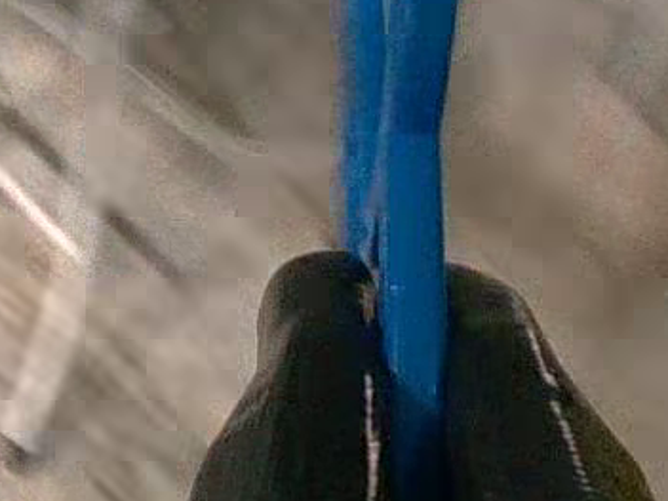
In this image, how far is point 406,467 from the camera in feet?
0.218

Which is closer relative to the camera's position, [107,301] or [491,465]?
[491,465]

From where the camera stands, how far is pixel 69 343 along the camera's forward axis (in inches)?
37.84

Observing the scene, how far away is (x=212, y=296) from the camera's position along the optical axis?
991 millimetres

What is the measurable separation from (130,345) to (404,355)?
0.929 metres

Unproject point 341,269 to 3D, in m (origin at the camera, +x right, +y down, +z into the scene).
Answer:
(0.001, 0.002, 0.085)

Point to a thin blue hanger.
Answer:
[406, 18]

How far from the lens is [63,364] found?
0.946 m

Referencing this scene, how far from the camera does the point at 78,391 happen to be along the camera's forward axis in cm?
92.4

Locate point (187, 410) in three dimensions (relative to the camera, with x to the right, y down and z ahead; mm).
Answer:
(-173, 188, 906)

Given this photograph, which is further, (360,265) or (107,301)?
(107,301)

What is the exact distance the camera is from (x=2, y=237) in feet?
3.489

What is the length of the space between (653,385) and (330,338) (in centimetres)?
93.1

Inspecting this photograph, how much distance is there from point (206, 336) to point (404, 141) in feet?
2.964

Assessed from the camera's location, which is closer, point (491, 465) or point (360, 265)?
point (491, 465)

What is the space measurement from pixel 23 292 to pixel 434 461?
1033 millimetres

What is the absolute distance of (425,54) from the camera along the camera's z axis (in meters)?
0.076

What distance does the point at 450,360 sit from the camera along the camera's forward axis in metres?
0.071
